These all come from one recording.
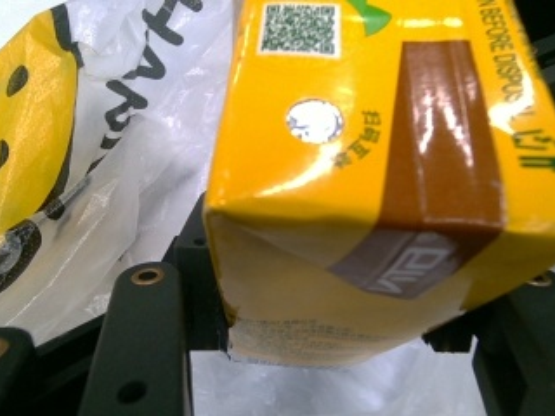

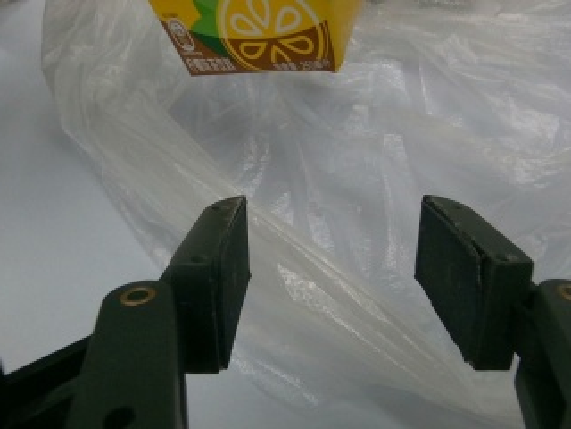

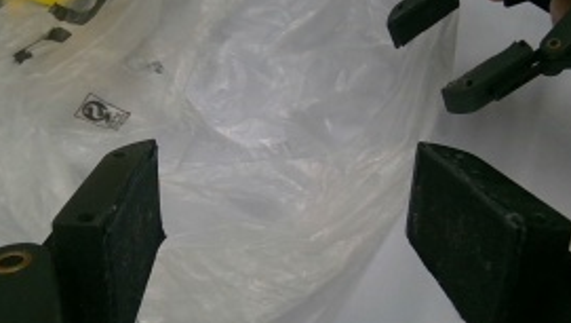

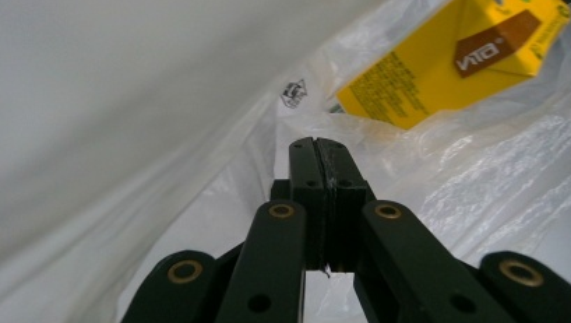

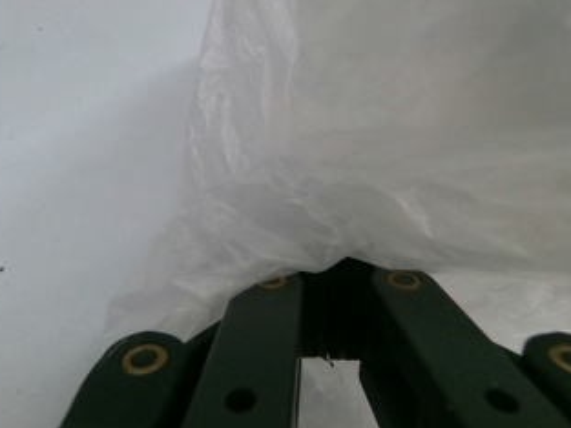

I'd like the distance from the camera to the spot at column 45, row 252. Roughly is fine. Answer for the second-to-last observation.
5 inches

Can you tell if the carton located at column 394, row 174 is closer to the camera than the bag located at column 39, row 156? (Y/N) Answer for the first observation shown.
Y

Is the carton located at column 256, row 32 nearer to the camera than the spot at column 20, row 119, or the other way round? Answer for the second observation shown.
the carton located at column 256, row 32

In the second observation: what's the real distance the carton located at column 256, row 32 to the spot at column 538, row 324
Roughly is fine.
5 inches

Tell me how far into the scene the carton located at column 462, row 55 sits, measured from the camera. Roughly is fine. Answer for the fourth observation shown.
5 inches

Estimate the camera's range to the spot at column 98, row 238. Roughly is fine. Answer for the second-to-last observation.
5 inches

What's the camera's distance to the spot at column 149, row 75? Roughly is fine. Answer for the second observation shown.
9 inches

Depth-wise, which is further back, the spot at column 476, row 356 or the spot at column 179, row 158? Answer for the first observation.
the spot at column 179, row 158

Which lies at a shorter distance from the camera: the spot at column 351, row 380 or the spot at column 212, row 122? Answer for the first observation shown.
the spot at column 351, row 380

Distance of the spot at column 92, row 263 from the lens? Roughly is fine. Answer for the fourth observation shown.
5 inches

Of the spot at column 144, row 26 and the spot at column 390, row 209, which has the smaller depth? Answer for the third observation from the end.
the spot at column 144, row 26

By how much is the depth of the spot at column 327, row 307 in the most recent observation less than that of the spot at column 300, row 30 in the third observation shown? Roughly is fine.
8 inches

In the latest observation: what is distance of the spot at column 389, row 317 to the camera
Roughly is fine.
3 inches

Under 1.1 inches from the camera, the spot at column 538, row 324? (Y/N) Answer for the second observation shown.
N

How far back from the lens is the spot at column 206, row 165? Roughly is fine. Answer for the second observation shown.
8 inches

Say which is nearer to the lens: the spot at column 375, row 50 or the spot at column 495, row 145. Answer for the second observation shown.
the spot at column 495, row 145

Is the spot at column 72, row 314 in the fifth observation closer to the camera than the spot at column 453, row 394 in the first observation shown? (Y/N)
Y

